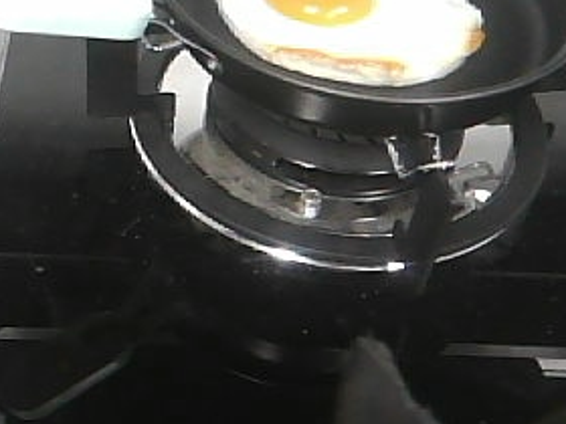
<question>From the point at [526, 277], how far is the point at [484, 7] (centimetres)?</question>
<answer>10.8 centimetres</answer>
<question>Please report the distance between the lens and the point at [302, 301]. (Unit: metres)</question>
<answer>0.369 metres</answer>
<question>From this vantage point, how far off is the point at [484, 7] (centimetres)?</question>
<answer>40.5 centimetres</answer>
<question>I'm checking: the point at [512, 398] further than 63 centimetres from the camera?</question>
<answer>no</answer>
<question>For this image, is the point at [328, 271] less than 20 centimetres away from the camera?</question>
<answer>no</answer>
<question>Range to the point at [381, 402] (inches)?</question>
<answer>4.6 inches</answer>
